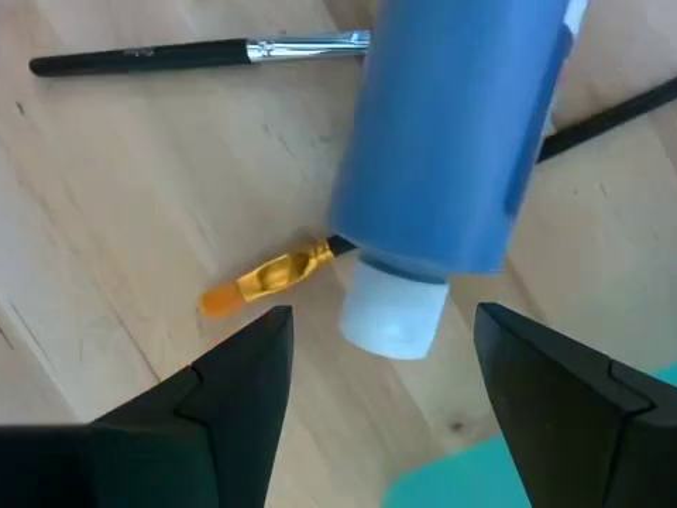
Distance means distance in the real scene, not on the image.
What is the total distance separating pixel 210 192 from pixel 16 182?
0.268 ft

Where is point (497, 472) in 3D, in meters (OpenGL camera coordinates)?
(0.058, -0.079, -0.165)

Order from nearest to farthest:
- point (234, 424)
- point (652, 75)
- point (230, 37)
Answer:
point (234, 424) → point (652, 75) → point (230, 37)

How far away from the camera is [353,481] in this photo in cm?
18.3

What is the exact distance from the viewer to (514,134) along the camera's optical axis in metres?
0.104

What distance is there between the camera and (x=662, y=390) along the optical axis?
0.215 feet

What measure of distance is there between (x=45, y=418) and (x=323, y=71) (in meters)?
0.189

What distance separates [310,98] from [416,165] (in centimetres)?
6.5

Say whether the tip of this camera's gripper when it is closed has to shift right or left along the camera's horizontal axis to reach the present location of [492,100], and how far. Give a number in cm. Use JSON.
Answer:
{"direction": "right", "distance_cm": 2.1}

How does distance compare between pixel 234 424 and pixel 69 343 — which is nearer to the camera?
pixel 234 424

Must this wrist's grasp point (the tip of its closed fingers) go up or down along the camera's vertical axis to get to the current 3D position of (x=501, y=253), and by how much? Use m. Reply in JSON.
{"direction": "up", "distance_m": 0.018}

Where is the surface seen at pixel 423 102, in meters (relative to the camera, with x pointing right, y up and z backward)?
(0.020, 0.035, -0.105)

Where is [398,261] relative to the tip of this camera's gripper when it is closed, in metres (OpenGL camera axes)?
(0.002, 0.016, -0.004)

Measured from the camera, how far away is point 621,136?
141 mm

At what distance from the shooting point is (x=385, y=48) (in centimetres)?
11.1

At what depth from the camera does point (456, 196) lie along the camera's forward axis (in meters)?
0.105

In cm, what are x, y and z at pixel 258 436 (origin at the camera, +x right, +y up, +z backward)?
(-1.4, -3.1, -7.9)

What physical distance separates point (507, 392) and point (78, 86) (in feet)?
0.577

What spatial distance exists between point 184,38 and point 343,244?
9.0 cm

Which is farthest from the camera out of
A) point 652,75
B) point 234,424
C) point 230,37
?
point 230,37

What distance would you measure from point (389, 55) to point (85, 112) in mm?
123

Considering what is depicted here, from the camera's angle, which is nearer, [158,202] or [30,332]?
[158,202]

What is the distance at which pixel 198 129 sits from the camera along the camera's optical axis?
0.165 m

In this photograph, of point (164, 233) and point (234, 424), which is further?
point (164, 233)

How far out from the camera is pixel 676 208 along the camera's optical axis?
0.143 meters

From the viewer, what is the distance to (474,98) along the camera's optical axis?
0.102m

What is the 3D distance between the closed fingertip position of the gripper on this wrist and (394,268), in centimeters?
1.7
